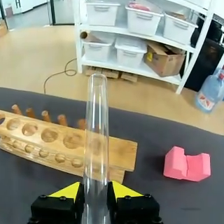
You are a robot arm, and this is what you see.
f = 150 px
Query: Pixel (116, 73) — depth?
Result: 62.6 in
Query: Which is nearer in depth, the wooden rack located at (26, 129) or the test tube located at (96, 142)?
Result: the test tube
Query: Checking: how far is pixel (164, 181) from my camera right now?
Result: 8.9 in
